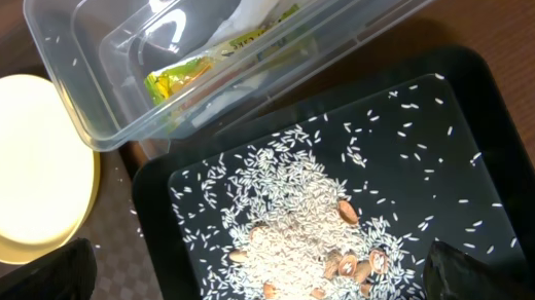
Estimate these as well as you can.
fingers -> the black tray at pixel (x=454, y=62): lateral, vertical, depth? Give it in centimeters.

right 13.4, then up 3.1, then forward 15.8

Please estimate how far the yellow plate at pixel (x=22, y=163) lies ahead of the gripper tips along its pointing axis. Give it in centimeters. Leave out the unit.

23.3

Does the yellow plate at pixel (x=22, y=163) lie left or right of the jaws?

left

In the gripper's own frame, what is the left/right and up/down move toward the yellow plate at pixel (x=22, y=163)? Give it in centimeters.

left 24.4, then down 8.8

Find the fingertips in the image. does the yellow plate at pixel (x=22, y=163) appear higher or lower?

higher

